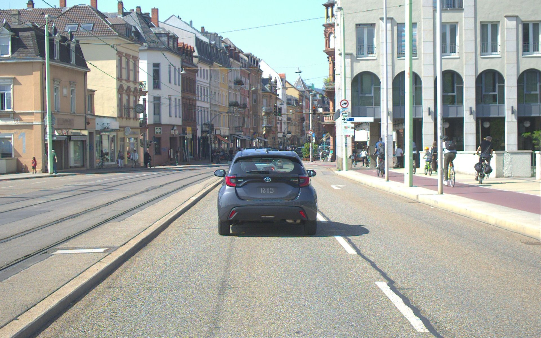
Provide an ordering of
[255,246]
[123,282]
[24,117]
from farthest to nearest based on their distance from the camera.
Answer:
[24,117] → [255,246] → [123,282]

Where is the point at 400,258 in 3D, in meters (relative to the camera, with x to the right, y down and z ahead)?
(1.83, 1.29, 13.43)

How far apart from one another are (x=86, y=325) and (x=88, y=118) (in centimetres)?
7144

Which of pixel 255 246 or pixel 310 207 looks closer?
pixel 255 246

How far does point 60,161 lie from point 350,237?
51.4 metres

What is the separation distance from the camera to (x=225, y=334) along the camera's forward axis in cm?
792

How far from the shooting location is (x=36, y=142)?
69628mm

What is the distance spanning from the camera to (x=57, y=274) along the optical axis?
11020mm

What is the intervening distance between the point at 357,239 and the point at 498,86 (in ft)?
174

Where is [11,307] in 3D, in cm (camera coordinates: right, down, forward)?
(-234, 128, 879)

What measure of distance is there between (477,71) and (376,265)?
2197 inches

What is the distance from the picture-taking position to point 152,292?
10.2m

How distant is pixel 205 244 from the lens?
15346 millimetres

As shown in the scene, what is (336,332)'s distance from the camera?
8035mm

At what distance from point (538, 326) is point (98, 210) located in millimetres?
16008

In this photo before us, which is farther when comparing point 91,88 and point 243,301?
point 91,88

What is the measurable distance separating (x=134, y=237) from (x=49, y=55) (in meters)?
56.2

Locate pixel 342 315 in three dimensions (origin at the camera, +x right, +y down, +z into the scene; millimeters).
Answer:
(680, 1369, 8892)

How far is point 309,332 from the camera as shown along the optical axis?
8.01 m

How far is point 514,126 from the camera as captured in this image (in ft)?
218

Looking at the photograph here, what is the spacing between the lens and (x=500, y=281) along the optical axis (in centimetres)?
1120

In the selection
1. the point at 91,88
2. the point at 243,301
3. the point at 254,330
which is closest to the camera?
the point at 254,330

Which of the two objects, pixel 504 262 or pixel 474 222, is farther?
pixel 474 222
